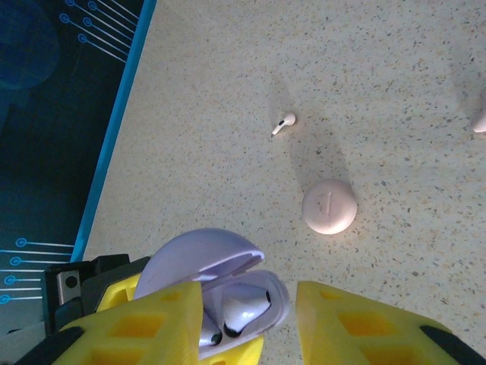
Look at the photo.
### If I wanted my jaws lined up with the lid, how far would I slide sideways? Report lengths in cm.
1.5 cm to the left

### Looking at the wrist camera feed, what's the up/down separation between the lid and the gripper's pointing line? Report lengths in cm.
1.0 cm up

### To line the tool tip up with the small pale earbud @ (211, 336), do you move up or down in the image?
Down

### You're trying to reach the small pale earbud @ (211, 336). Move left or right?
Left

